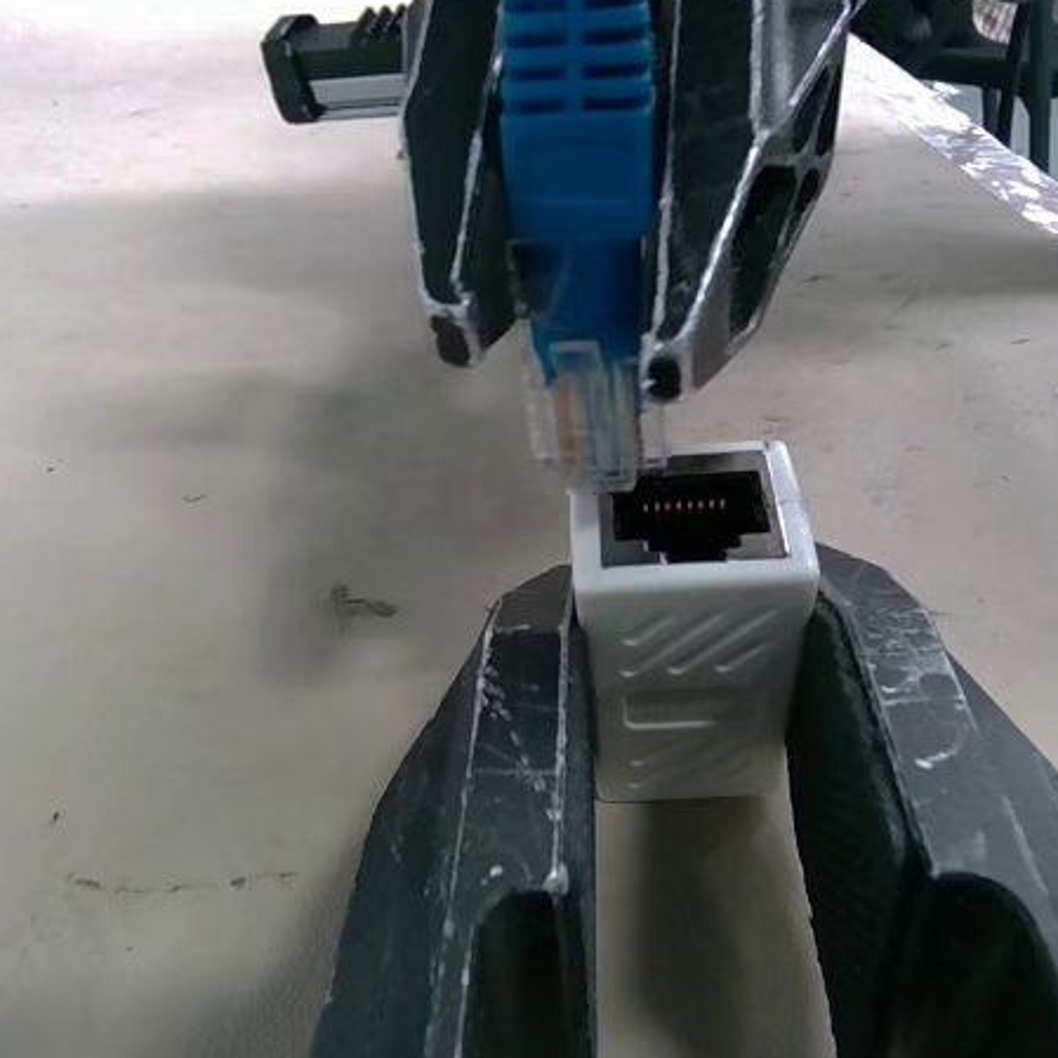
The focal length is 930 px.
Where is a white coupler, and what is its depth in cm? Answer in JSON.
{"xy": [689, 653], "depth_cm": 8.0}
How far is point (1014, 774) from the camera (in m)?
0.06
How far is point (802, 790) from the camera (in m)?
0.08
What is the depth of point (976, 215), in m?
0.20
